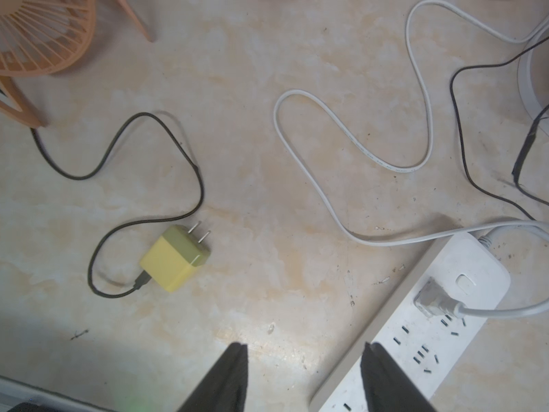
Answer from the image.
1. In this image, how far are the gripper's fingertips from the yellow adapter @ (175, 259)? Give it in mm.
~147 mm
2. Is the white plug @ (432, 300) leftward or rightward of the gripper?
right
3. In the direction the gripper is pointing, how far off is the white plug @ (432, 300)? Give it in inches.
~3.2 in
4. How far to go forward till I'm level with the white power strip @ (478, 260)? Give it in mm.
~107 mm
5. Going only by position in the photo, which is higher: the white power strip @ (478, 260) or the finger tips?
the white power strip @ (478, 260)
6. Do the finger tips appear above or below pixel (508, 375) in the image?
above
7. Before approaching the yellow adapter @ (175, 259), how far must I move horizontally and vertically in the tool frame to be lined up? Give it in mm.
left 102 mm, down 38 mm
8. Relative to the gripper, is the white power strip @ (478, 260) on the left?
no
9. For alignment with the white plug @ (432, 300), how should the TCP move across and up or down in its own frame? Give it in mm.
right 119 mm, down 66 mm
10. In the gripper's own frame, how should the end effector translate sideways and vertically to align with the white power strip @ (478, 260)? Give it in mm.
right 170 mm, down 46 mm
